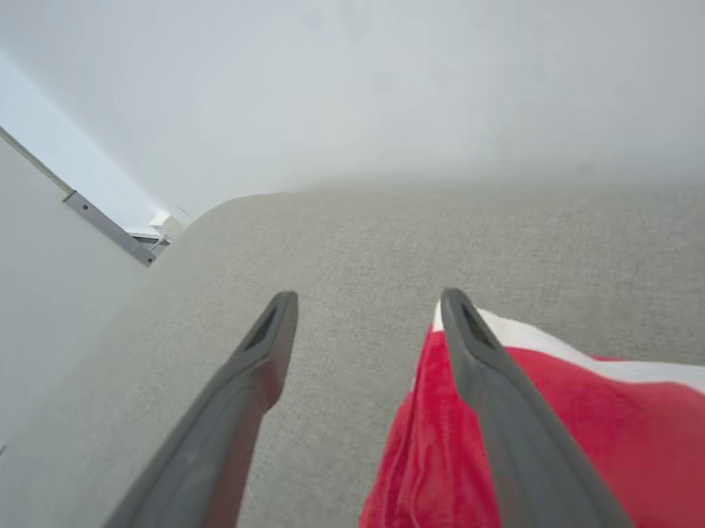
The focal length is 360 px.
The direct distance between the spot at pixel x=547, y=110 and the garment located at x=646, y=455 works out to 32.3 centimeters.
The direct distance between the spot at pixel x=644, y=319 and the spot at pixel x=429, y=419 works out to 14.2 centimeters.
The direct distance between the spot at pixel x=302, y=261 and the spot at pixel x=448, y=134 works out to 23.4 centimeters.
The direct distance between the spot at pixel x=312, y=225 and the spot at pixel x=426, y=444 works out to 26.6 centimeters.
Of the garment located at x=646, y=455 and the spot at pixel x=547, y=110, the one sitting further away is the spot at pixel x=547, y=110.
